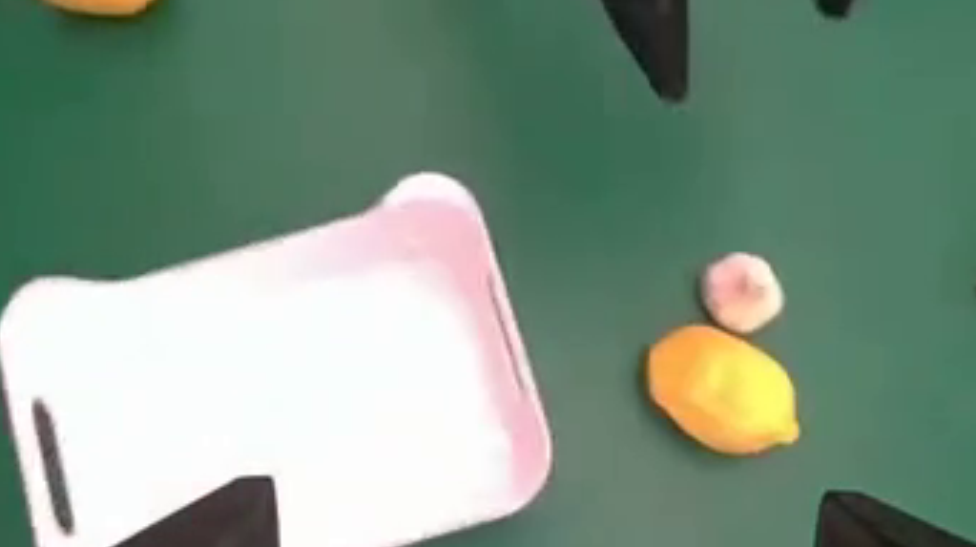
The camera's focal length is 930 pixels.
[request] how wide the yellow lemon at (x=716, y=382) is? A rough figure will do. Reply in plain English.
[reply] The yellow lemon at (x=716, y=382) is roughly 47 millimetres across.
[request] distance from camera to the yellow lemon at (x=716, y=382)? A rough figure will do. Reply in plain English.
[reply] From the viewpoint of this photo, the yellow lemon at (x=716, y=382) is 392 millimetres away.
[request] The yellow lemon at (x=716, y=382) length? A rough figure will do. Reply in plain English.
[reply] Measured end to end, the yellow lemon at (x=716, y=382) is approximately 70 millimetres.
